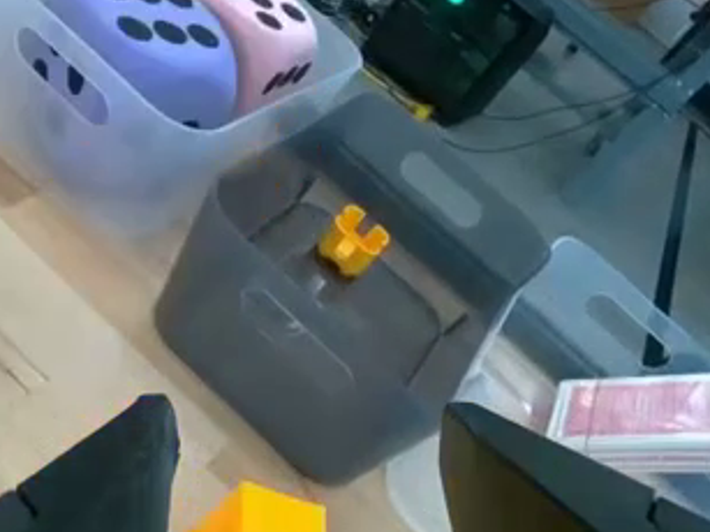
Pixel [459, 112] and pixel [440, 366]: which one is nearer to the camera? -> pixel [440, 366]
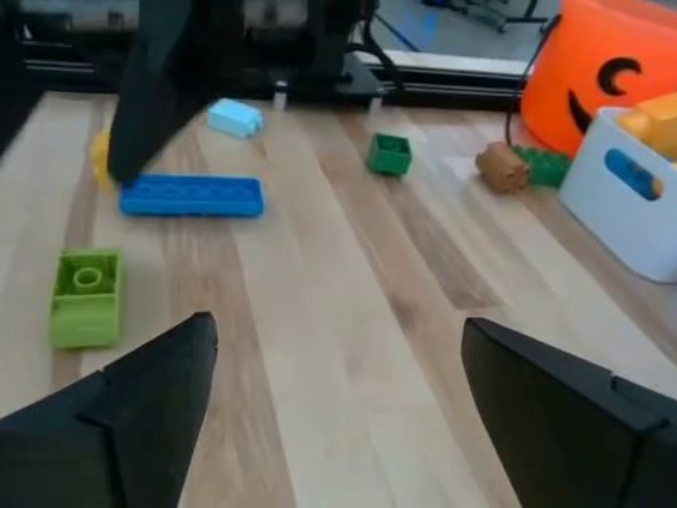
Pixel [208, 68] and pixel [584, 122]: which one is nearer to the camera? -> pixel [208, 68]
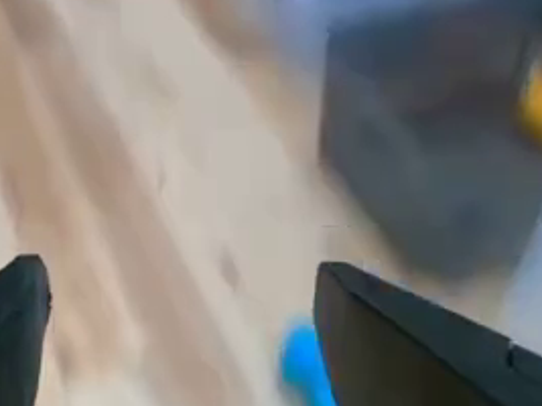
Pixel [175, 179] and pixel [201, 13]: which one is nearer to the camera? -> pixel [175, 179]
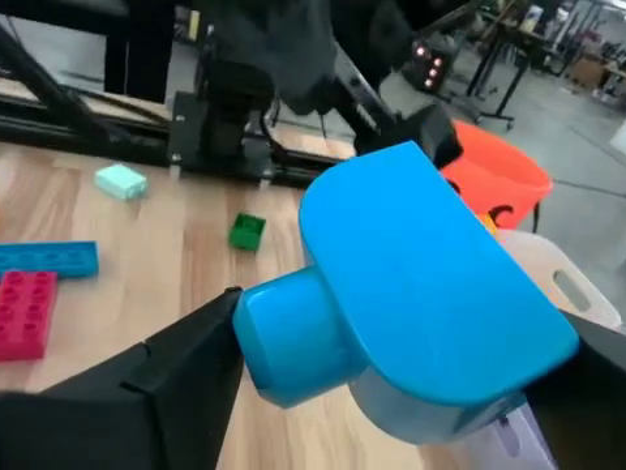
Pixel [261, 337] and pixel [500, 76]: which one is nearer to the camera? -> pixel [261, 337]
